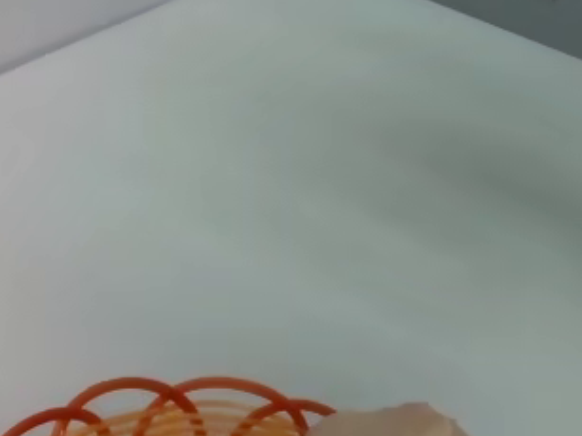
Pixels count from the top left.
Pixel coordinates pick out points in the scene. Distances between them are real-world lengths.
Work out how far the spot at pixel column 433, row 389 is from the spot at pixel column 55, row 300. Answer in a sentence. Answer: The distance is about 0.152 metres.
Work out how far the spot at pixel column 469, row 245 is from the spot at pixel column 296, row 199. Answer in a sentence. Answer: The distance is about 0.086 metres.
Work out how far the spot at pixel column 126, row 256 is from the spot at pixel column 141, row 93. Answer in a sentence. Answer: The distance is about 0.148 metres.
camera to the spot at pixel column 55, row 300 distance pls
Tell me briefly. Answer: Roughly 0.453 metres from the viewpoint.
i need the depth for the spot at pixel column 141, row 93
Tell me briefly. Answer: Roughly 0.611 metres.
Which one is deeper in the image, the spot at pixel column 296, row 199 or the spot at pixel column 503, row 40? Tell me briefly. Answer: Farther: the spot at pixel column 503, row 40
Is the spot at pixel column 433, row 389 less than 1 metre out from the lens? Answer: yes
